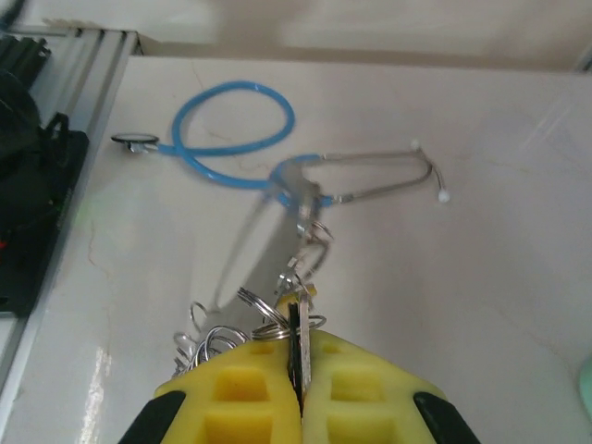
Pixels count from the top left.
The depth of the point at (x=525, y=281) is 33 cm.
The camera is separated from the point at (x=546, y=129) by 46 cm.
The straight-line distance between the point at (x=546, y=129) and the point at (x=525, y=281) is 25 cm.
The point at (x=315, y=130) sits 42 cm from the camera.
The point at (x=340, y=261) sits 33 cm from the camera.
Between the point at (x=558, y=50) and the point at (x=48, y=335), the one that lies farther from the camera is the point at (x=558, y=50).
Seen from the camera, the point at (x=320, y=18) lies at a depth of 51 cm.
